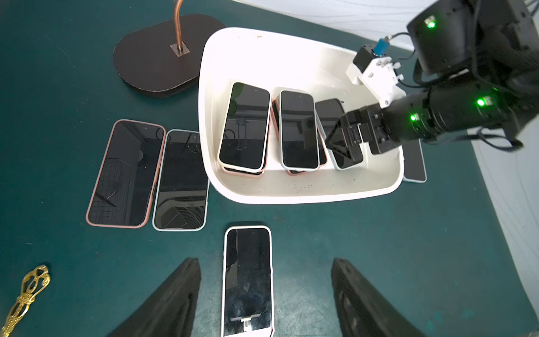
**my fingertips and the pink-cased phone at [148, 207]: how far apart? [inches] Just the number.**
9.9

**Which direction, left or right, aligns the end effector with the pink phone at [120, 200]?**
left

**find the forward offset of the pink phone at [120, 200] from the fingertips along the tool axis
[inches] Just the number.**
6.2

